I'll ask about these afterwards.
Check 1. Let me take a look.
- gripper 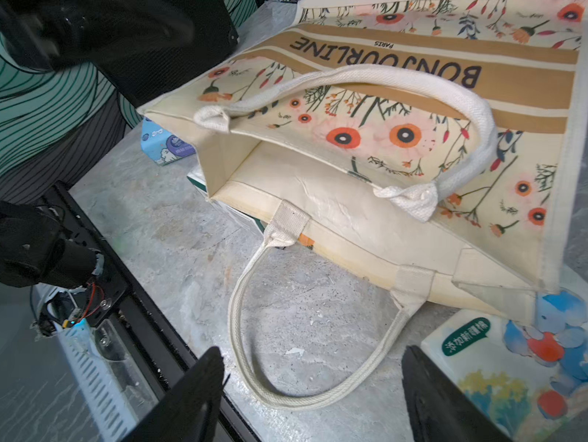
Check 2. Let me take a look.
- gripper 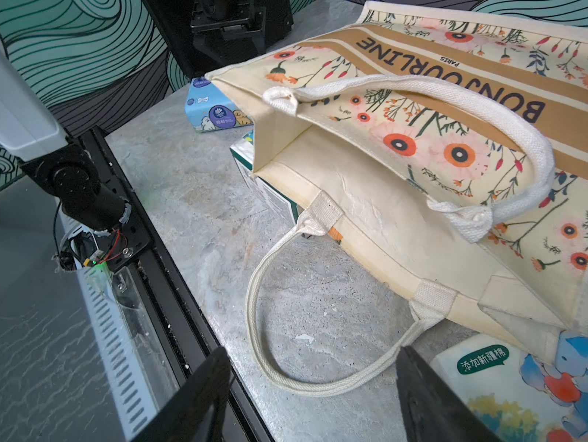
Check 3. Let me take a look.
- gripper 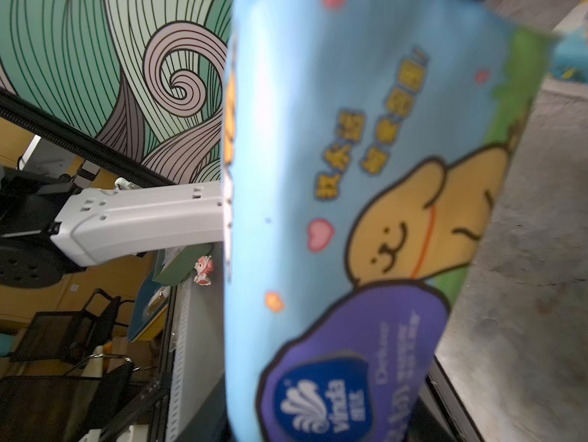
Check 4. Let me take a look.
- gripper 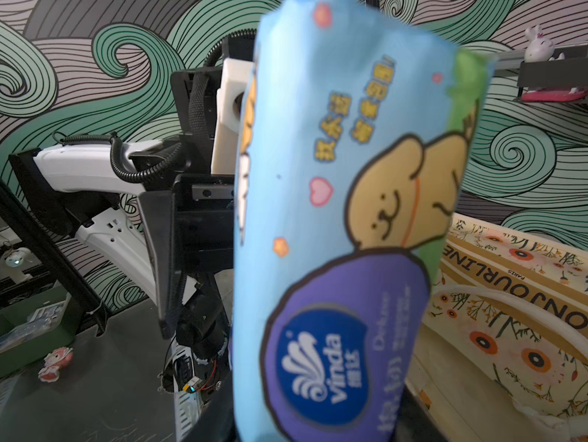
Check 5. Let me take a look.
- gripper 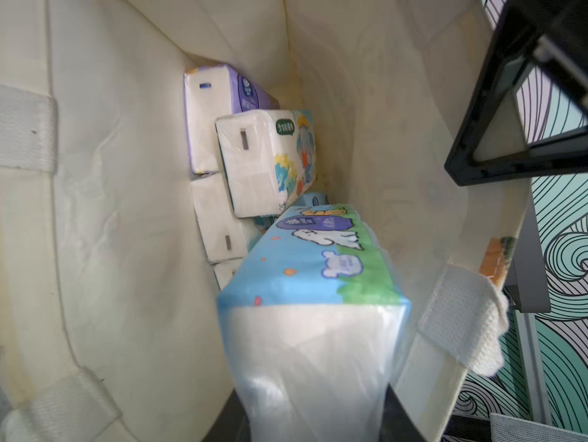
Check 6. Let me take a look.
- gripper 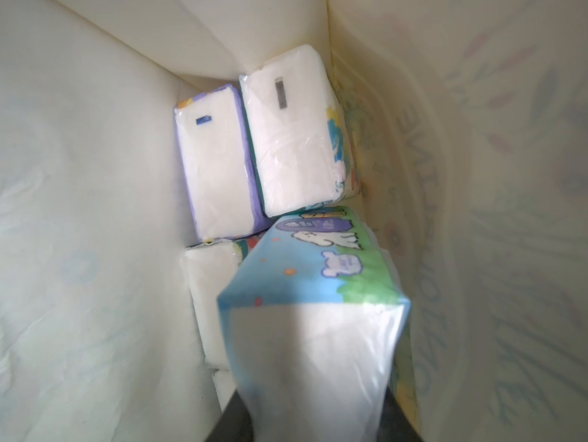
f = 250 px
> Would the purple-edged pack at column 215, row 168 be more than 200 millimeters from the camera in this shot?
No
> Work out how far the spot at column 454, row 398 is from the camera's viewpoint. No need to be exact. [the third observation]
Approx. 208 millimeters
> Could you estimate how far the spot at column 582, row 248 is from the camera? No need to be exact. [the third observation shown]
Approx. 189 millimeters
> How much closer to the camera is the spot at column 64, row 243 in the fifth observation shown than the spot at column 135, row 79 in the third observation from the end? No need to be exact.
425 millimeters
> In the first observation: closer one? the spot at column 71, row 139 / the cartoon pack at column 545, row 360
The cartoon pack at column 545, row 360
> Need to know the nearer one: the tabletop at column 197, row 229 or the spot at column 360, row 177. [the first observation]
The spot at column 360, row 177
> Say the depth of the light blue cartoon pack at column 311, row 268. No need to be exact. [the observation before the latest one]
Approx. 73 millimeters
